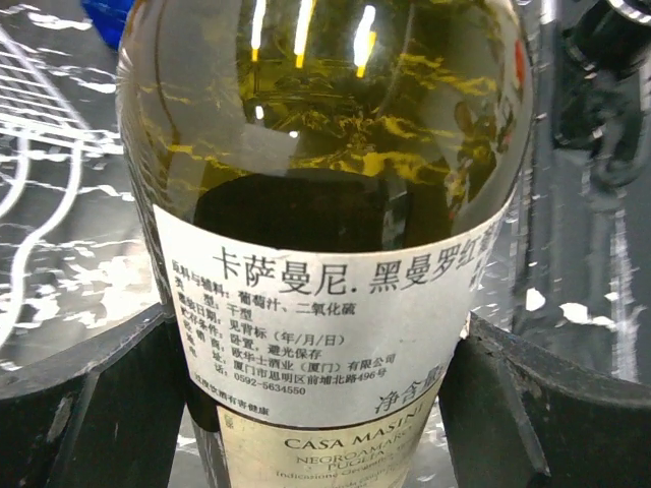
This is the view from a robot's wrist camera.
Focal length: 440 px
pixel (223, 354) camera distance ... 0.077 m
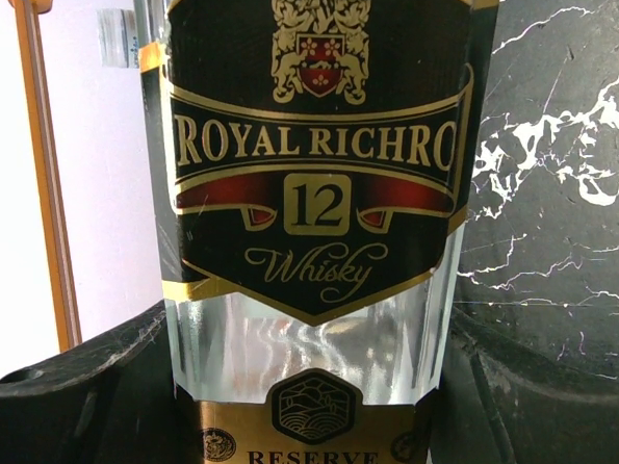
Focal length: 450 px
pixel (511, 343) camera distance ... 0.093 m
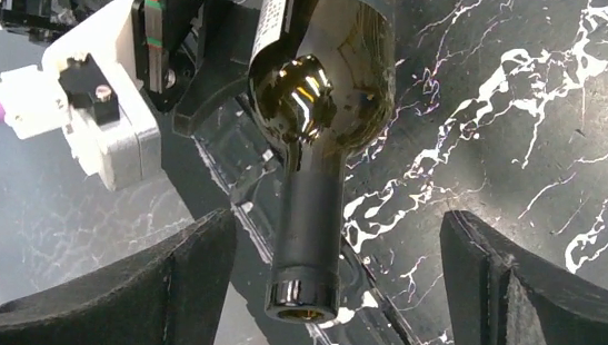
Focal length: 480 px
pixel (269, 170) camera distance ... 0.473 m
